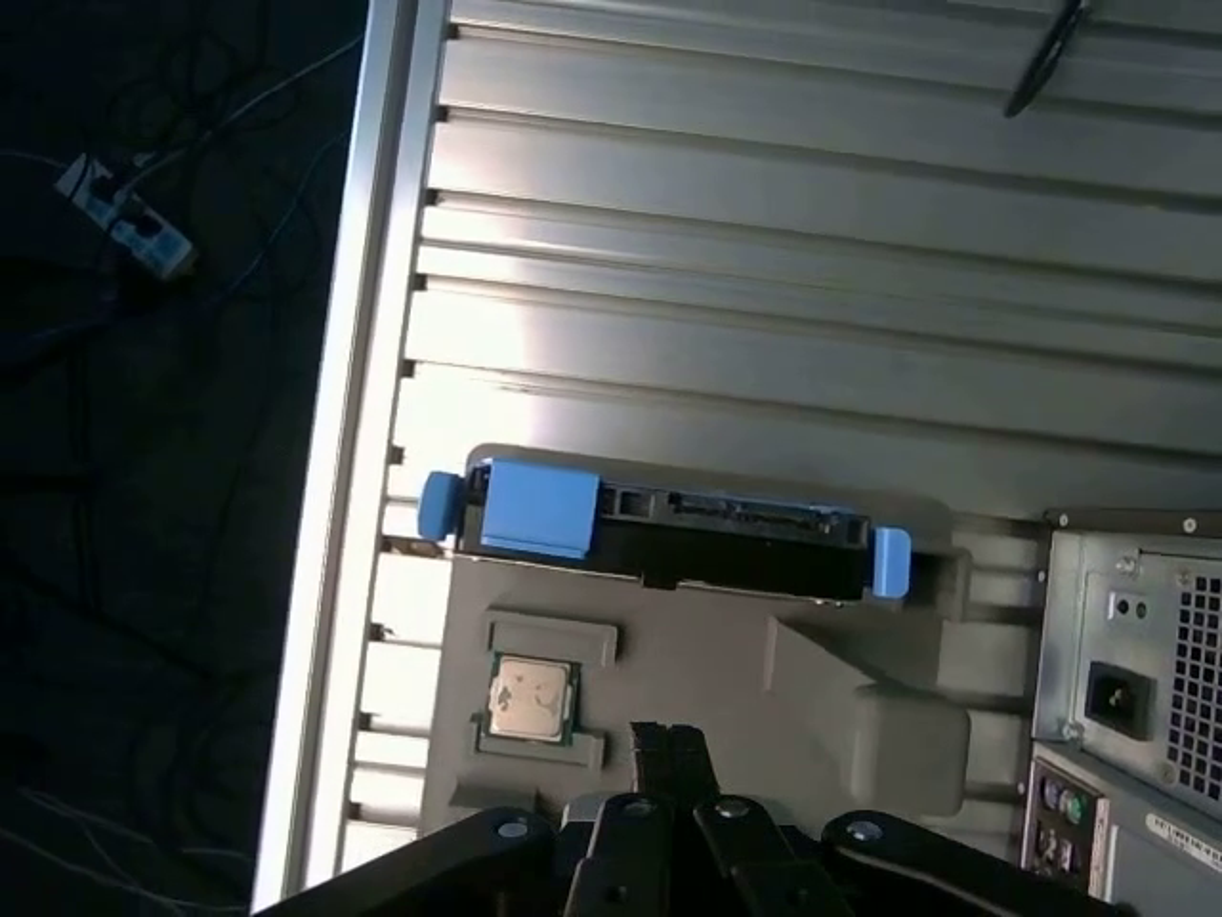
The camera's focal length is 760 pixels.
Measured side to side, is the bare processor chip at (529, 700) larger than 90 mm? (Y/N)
N

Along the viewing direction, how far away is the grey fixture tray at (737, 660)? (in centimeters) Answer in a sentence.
The distance from the camera to the grey fixture tray at (737, 660) is 33.2 cm.

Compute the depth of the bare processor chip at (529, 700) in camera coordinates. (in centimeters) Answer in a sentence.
The camera is separated from the bare processor chip at (529, 700) by 32.1 cm.

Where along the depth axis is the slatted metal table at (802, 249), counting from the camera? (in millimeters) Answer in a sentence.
Looking through the camera, the slatted metal table at (802, 249) is about 347 mm away.

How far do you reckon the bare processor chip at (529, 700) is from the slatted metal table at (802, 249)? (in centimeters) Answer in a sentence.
The distance from the bare processor chip at (529, 700) to the slatted metal table at (802, 249) is 23.6 cm.

